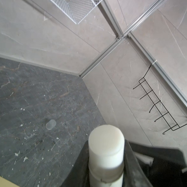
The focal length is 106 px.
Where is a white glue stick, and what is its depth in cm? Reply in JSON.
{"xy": [105, 135], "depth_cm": 6.8}
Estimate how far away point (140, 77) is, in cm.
71.1
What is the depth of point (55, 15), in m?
0.422
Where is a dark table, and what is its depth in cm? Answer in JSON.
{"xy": [4, 95], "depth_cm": 33.0}
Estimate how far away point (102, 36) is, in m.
0.665
